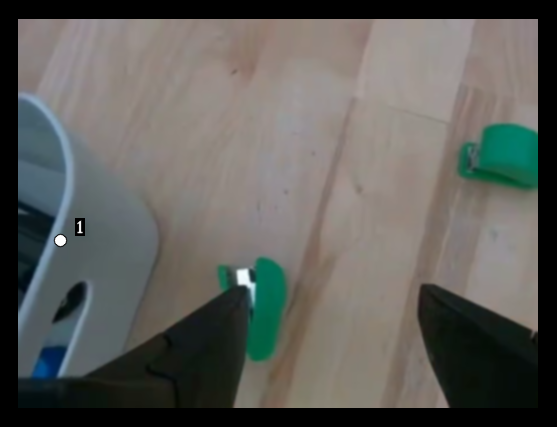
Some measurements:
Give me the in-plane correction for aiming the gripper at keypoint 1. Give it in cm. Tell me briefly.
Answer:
About 6.2 cm left and 2.5 cm up.
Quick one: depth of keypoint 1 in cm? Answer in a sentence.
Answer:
I'd estimate 8.3 cm.
